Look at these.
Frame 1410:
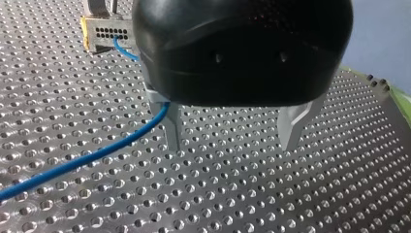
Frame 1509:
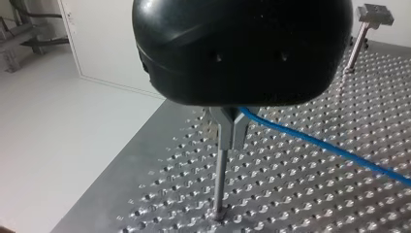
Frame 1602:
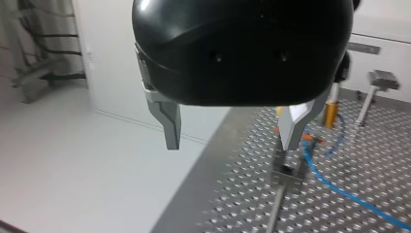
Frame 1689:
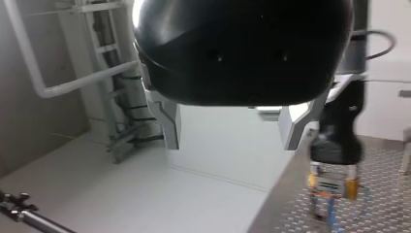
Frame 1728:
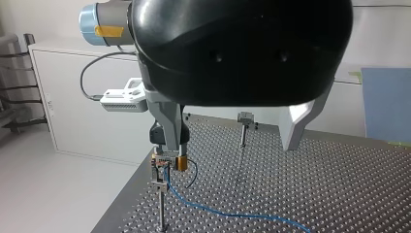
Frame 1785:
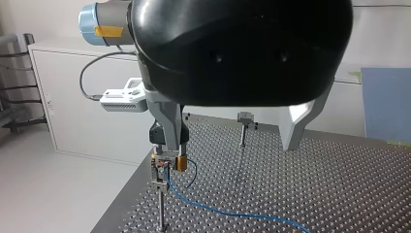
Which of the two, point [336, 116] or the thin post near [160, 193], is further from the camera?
point [336, 116]
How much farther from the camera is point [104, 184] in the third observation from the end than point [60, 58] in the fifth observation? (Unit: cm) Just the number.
34.3
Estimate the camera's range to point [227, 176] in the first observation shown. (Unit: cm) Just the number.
30.0
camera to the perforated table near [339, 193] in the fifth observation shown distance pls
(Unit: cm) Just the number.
71.4
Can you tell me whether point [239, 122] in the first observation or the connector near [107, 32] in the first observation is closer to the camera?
connector near [107, 32] in the first observation
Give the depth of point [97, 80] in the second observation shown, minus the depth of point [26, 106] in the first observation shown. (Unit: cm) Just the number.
141.1
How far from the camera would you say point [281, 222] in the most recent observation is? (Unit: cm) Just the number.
62.5
